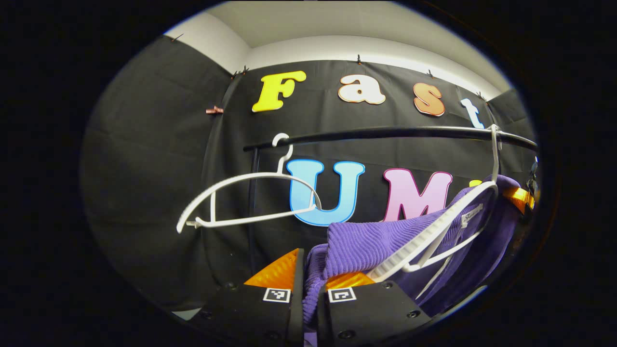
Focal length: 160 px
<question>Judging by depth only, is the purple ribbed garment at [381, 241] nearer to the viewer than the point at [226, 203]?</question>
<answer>Yes</answer>
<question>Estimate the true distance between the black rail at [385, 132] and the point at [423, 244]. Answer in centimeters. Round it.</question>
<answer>16</answer>
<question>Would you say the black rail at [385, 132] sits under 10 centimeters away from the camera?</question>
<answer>No</answer>
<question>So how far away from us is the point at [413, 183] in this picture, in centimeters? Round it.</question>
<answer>53</answer>
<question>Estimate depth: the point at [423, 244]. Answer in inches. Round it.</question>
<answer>4</answer>
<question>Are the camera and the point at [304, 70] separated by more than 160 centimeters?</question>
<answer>No</answer>
